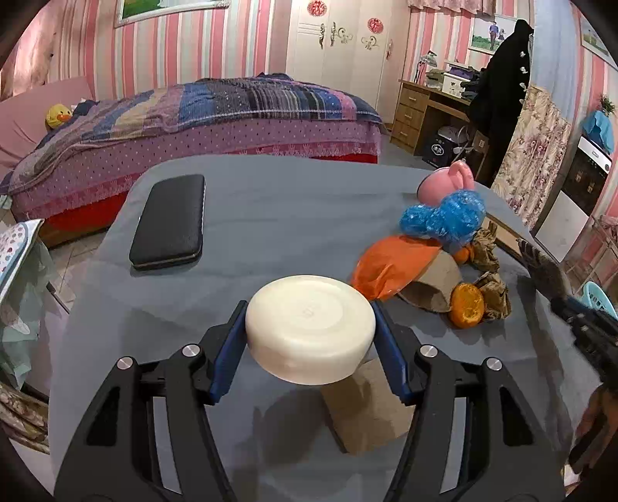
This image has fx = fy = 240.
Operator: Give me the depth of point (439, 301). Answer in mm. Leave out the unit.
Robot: 184
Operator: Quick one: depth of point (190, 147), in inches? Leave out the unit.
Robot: 32.9
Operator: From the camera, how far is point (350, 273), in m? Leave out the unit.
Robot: 0.220
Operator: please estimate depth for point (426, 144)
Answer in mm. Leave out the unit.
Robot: 1980
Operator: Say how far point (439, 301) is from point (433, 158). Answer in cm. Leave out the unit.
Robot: 224.7
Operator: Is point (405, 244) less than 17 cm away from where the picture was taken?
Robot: nope
